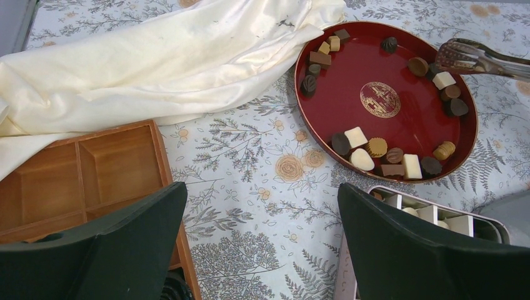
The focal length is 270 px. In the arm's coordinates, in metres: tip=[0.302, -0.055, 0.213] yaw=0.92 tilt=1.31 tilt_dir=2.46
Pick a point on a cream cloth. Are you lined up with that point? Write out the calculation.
Cream cloth: at (175, 68)
Spot straight below the gripper: (245, 237)
Error right in the picture ≈ -0.109 m
Error up in the picture ≈ 0.226 m
Picture right, in the arm's axes = (cos(yaw), sin(yaw)) = (cos(0.92), sin(0.92)) = (0.606, 0.796)
Picture up, in the arm's axes = (-sin(yaw), cos(yaw)) = (-0.796, 0.606)
Move = error right × picture right + error up × picture up = -0.109 × (0.606, 0.796) + 0.226 × (-0.796, 0.606) = (-0.246, 0.050) m
Target = tip + move = (0.302, -0.055) + (-0.246, 0.050) = (0.056, -0.005) m
Distance to move = √((-0.246)² + 0.050²) = 0.251 m
Lined up (within 0.02 m)? 0.251 ≥ 0.02, so no
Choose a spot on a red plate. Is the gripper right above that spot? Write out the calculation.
Red plate: at (416, 127)
Spot straight below the gripper: (245, 237)
Error right in the picture ≈ 0.267 m
Error up in the picture ≈ 0.172 m
Picture right, in the arm's axes = (cos(yaw), sin(yaw)) = (cos(0.92), sin(0.92)) = (0.606, 0.796)
Picture up, in the arm's axes = (-sin(yaw), cos(yaw)) = (-0.796, 0.606)
Move = error right × picture right + error up × picture up = 0.267 × (0.606, 0.796) + 0.172 × (-0.796, 0.606) = (0.025, 0.317) m
Target = tip + move = (0.302, -0.055) + (0.025, 0.317) = (0.327, 0.262) m
Distance to move = √(0.025² + 0.317²) = 0.318 m
Lined up (within 0.02 m)? 0.318 ≥ 0.02, so no
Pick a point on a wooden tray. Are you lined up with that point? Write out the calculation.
Wooden tray: at (96, 171)
Spot straight below the gripper: (245, 237)
Error right in the picture ≈ -0.193 m
Error up in the picture ≈ 0.075 m
Picture right, in the arm's axes = (cos(yaw), sin(yaw)) = (cos(0.92), sin(0.92)) = (0.606, 0.796)
Picture up, in the arm's axes = (-sin(yaw), cos(yaw)) = (-0.796, 0.606)
Move = error right × picture right + error up × picture up = -0.193 × (0.606, 0.796) + 0.075 × (-0.796, 0.606) = (-0.177, -0.108) m
Target = tip + move = (0.302, -0.055) + (-0.177, -0.108) = (0.125, -0.163) m
Distance to move = √((-0.177)² + (-0.108)²) = 0.207 m
Lined up (within 0.02 m)? 0.207 ≥ 0.02, so no
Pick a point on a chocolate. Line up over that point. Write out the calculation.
Chocolate: at (310, 80)
Spot straight below the gripper: (245, 237)
Error right in the picture ≈ 0.092 m
Error up in the picture ≈ 0.234 m
Picture right, in the arm's axes = (cos(yaw), sin(yaw)) = (cos(0.92), sin(0.92)) = (0.606, 0.796)
Picture up, in the arm's axes = (-sin(yaw), cos(yaw)) = (-0.796, 0.606)
Move = error right × picture right + error up × picture up = 0.092 × (0.606, 0.796) + 0.234 × (-0.796, 0.606) = (-0.131, 0.215) m
Target = tip + move = (0.302, -0.055) + (-0.131, 0.215) = (0.171, 0.160) m
Distance to move = √((-0.131)² + 0.215²) = 0.252 m
Lined up before moving (within 0.02 m)? 0.252 ≥ 0.02, so no
